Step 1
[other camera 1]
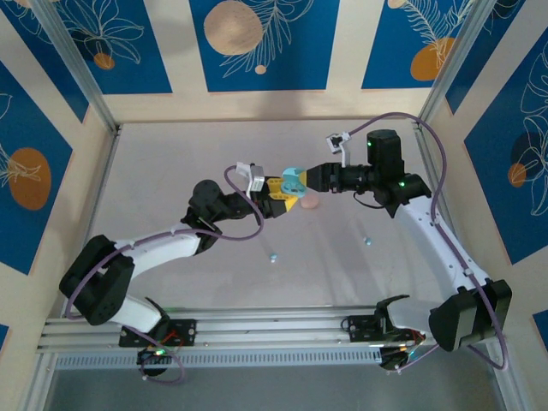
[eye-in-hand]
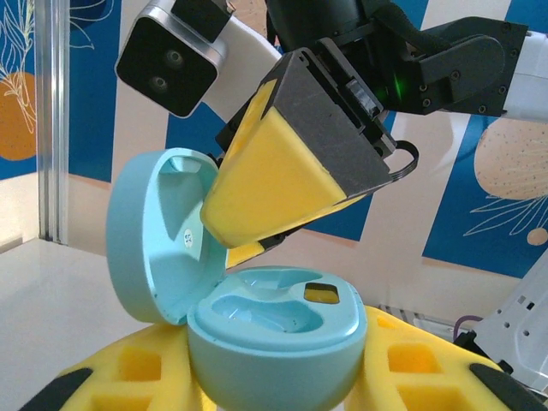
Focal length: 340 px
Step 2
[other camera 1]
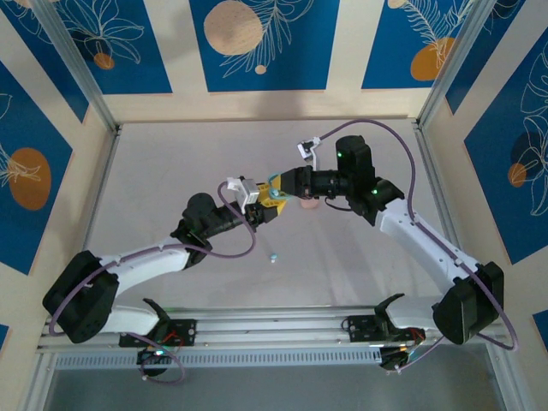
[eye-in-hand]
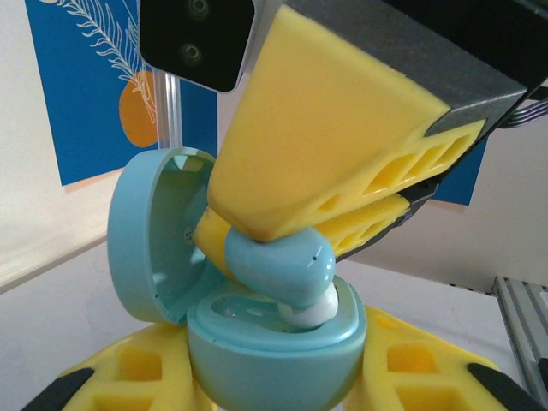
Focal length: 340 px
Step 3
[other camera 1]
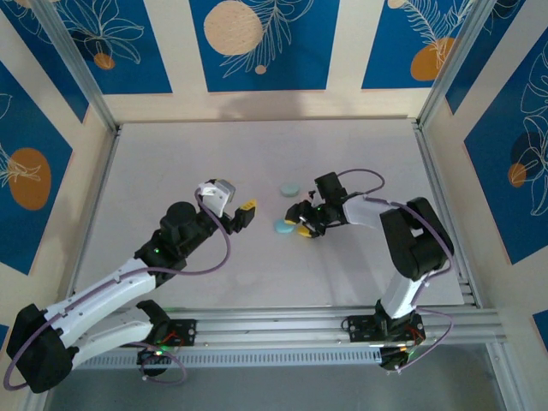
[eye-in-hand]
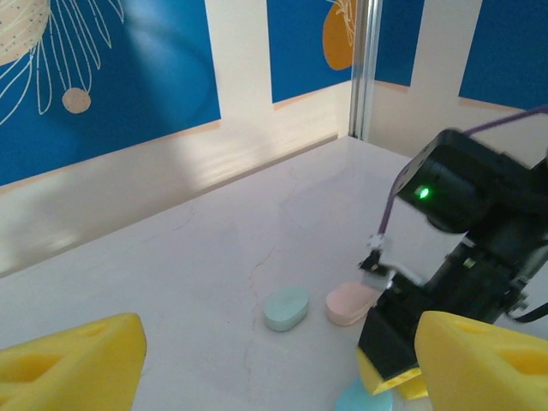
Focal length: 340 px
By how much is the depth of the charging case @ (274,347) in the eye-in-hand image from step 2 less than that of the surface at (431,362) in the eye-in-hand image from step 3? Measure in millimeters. 34 millimetres
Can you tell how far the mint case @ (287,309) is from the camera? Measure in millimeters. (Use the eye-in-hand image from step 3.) About 389 millimetres
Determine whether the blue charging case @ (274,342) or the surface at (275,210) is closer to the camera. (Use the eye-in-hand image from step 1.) The blue charging case @ (274,342)
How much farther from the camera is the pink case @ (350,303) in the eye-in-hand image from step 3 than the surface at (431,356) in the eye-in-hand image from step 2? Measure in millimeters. 329 millimetres
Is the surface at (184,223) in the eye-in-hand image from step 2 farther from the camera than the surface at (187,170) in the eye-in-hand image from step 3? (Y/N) N
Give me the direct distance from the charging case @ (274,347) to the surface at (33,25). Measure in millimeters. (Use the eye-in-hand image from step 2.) About 636 millimetres
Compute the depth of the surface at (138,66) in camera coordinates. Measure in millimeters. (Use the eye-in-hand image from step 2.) About 695 millimetres
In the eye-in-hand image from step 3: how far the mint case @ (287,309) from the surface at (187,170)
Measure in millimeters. About 359 millimetres
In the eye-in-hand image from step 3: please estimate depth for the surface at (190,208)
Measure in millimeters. About 617 millimetres
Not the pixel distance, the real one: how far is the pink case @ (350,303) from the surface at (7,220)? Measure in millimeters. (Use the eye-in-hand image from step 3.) About 492 millimetres
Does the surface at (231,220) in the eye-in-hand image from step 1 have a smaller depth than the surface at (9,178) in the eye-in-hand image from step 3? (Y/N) Y
